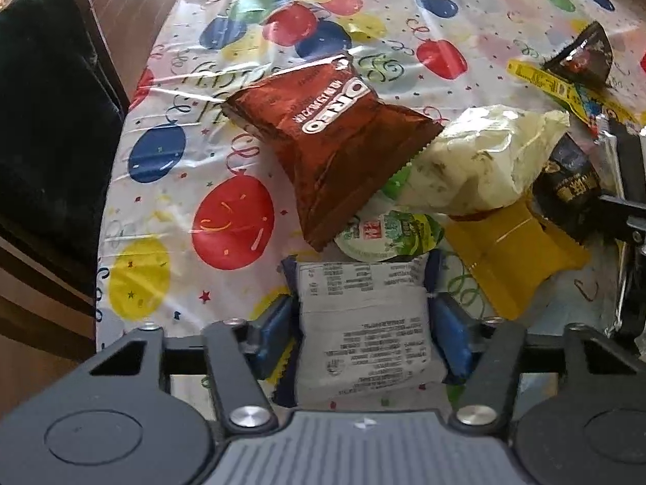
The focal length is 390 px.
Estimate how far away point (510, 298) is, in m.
0.17
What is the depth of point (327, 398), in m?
0.14
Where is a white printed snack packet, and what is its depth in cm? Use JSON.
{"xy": [363, 317], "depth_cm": 14.9}
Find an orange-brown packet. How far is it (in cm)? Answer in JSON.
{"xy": [338, 142], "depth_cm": 16.7}
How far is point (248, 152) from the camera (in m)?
0.21
